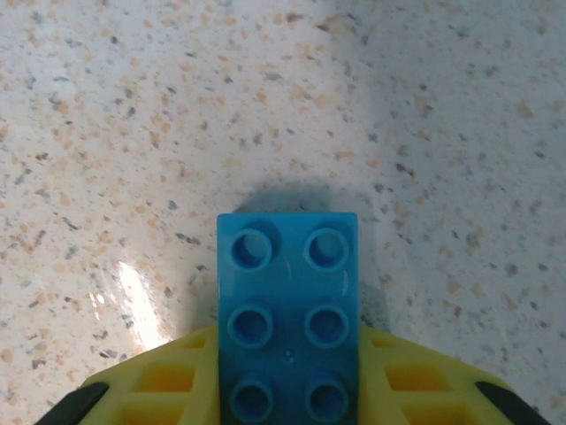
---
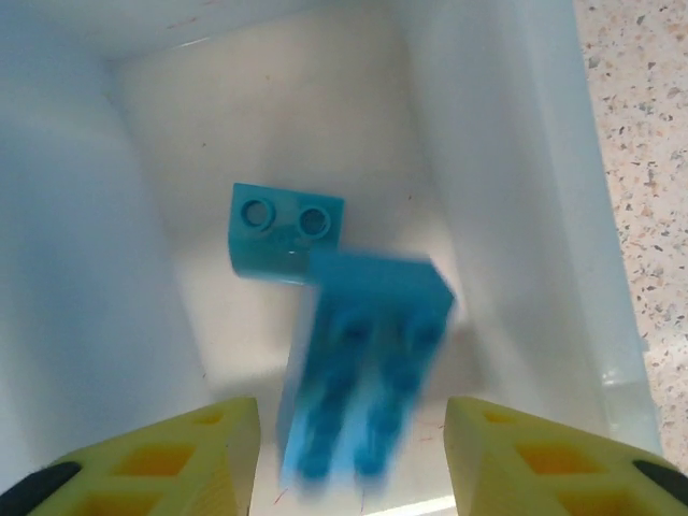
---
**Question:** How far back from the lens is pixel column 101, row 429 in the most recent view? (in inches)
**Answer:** The camera is separated from pixel column 101, row 429 in the most recent view by 4.1 inches.

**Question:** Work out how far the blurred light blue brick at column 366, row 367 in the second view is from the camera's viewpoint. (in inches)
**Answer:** Relative to the camera, the blurred light blue brick at column 366, row 367 in the second view sits at a depth of 4.1 inches.

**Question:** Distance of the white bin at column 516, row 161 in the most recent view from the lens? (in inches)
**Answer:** Judging by eye, the white bin at column 516, row 161 in the most recent view is 5.8 inches from the camera.

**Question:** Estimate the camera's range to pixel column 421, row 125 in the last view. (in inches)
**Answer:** Judging by eye, pixel column 421, row 125 in the last view is 5.7 inches from the camera.

